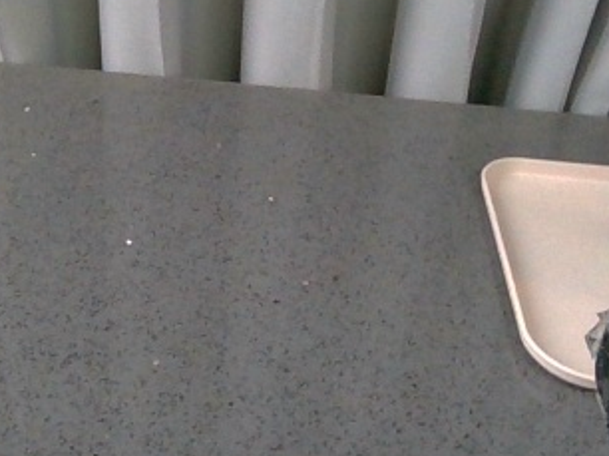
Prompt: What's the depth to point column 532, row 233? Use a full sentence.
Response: Along the camera's viewing axis, point column 532, row 233 is 55.1 centimeters out.

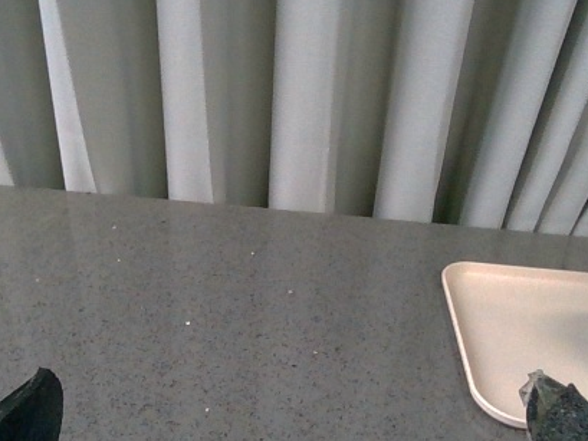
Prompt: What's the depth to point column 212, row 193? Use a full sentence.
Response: Along the camera's viewing axis, point column 212, row 193 is 71.1 centimeters out.

